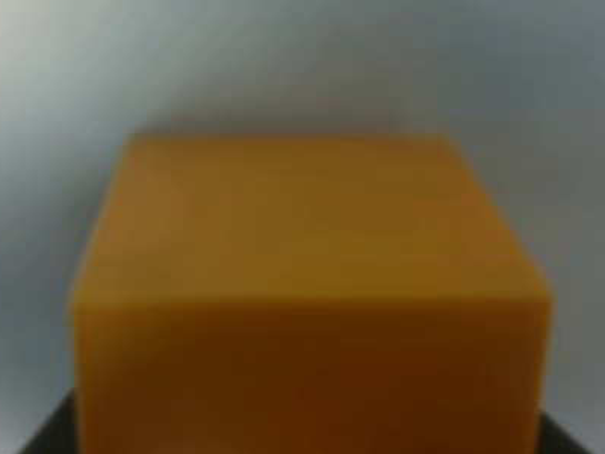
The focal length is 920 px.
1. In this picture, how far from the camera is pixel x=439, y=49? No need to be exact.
112 mm
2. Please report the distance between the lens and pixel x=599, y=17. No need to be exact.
113 mm
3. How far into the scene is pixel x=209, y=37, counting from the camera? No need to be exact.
106 mm
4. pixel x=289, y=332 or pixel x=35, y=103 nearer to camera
pixel x=289, y=332
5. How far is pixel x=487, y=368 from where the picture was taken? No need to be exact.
86 mm
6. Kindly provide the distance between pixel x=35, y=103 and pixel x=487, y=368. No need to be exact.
58 mm
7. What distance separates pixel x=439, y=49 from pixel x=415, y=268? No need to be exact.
36 mm
